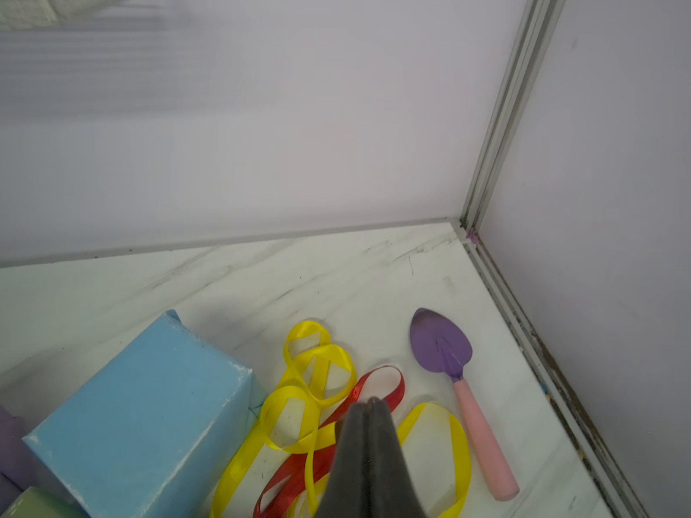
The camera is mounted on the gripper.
camera proximity the point at [318, 253] vs the pink handle seen at [485, 440]: pink handle seen at [485, 440]
camera-to-point at [404, 71] distance (inches): 15.4
line length the point at [109, 314] to the pink handle seen at [485, 440] (inches): 19.7
farther from viewpoint the point at [428, 129] vs the point at [357, 346]: point at [428, 129]
